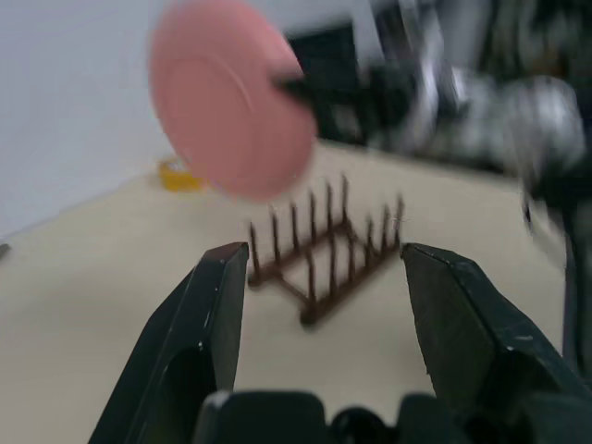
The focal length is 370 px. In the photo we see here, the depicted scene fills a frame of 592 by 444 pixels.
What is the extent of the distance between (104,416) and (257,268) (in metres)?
0.40

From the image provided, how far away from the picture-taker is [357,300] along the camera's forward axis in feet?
1.42

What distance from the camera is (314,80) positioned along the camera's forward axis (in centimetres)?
26.9

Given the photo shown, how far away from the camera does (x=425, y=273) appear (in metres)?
0.09

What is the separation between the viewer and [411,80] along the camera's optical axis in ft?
0.81

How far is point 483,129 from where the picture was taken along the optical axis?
10.28 inches

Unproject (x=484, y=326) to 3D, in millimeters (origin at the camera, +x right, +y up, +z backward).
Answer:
(34, -19, -65)

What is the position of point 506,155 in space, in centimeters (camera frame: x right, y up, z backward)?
(15.7, 5.1, -26.9)

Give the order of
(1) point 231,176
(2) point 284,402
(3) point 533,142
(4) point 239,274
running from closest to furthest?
1. (2) point 284,402
2. (4) point 239,274
3. (3) point 533,142
4. (1) point 231,176

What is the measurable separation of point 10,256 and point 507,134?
0.62m

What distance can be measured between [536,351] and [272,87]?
0.27 metres

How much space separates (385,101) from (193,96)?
0.17 m

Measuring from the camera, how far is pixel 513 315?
6.7 centimetres

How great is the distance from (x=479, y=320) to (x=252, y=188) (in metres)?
0.29

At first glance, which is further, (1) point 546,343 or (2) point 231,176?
(2) point 231,176

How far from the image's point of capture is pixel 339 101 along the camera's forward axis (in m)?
0.27

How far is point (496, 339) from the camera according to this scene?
6.4 centimetres

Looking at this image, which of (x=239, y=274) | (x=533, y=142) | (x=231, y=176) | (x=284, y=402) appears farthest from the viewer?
(x=231, y=176)

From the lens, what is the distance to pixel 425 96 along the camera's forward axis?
249 mm

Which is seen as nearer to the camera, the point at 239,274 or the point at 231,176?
the point at 239,274

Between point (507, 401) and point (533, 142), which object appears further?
point (533, 142)

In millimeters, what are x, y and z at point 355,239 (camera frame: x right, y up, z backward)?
(85, -22, -525)

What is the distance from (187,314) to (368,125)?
0.23 m
